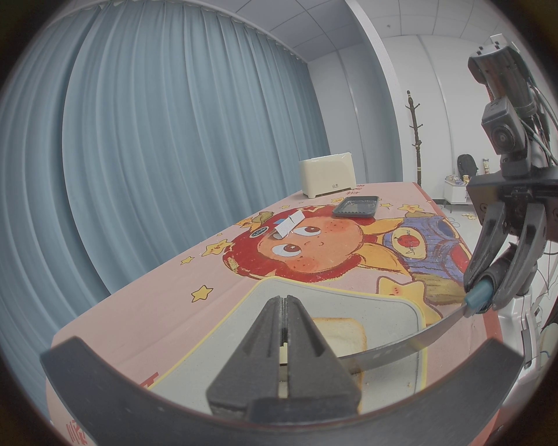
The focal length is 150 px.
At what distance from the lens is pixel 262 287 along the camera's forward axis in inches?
7.55

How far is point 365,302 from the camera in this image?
0.434 ft

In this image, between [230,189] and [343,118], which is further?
[343,118]

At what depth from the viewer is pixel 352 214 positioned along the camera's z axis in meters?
0.333

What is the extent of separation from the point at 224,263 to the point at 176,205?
2.343 feet

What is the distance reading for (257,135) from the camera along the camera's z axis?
4.002 ft

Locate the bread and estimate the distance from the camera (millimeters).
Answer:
[345,336], 102 millimeters

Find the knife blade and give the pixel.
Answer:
(401, 347)

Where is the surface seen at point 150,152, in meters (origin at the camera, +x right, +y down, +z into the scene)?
(-0.702, -0.382, 0.628)

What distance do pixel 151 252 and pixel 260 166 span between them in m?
1.044

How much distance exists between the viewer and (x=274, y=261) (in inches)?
9.96

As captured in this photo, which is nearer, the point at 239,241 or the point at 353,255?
the point at 353,255

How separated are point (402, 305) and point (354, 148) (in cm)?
280.8

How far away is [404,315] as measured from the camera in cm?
10.2

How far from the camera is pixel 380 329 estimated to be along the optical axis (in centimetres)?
9.9

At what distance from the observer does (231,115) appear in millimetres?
1007

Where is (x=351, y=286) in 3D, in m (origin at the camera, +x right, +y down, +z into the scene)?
(0.086, 0.076, 0.161)

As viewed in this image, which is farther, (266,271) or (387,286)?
(266,271)

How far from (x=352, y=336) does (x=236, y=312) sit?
12.7 cm
